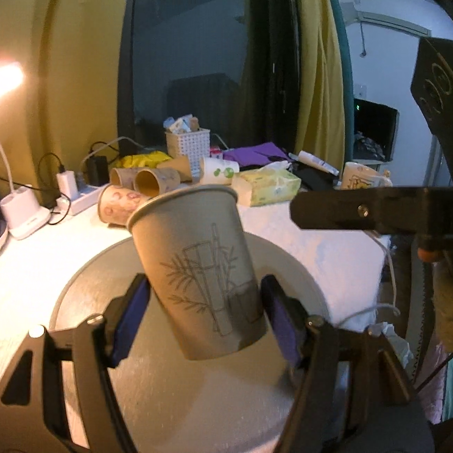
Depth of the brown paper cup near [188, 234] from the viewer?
4.0 in

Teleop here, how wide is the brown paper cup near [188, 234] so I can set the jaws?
2.1 in

